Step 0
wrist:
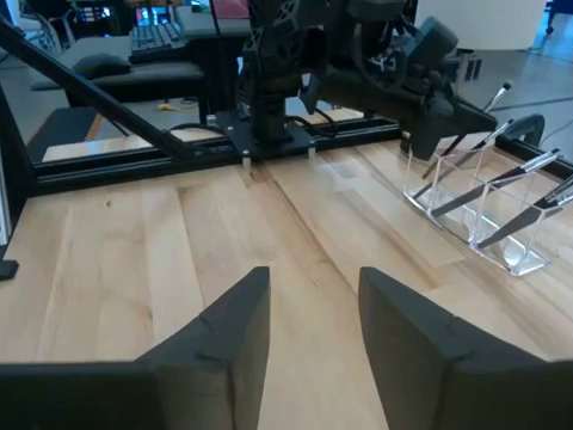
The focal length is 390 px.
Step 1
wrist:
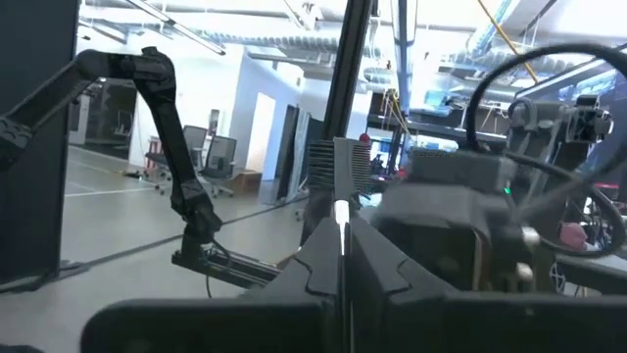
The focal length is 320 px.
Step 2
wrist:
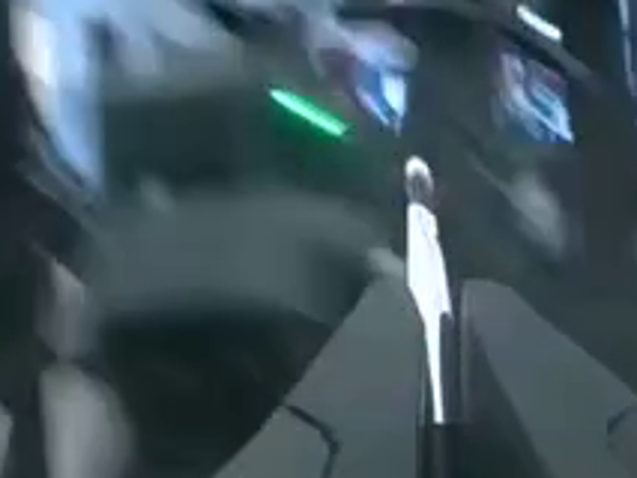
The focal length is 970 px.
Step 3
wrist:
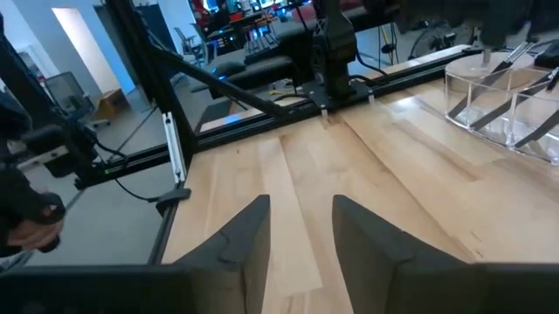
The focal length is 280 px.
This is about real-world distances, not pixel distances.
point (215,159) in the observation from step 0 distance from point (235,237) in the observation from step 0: 18.8 cm
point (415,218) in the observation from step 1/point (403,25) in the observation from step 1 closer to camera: point (415,218) in the observation from step 1
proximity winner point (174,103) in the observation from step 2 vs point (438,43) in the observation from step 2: point (174,103) in the observation from step 2
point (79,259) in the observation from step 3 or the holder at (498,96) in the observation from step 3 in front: the holder at (498,96) in the observation from step 3
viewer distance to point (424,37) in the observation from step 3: 265.6 cm
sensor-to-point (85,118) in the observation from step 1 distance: 484.6 cm
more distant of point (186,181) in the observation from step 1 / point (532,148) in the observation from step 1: point (186,181) in the observation from step 1
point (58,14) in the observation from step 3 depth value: 408.2 cm
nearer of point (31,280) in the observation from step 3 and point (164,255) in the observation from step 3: point (31,280) in the observation from step 3
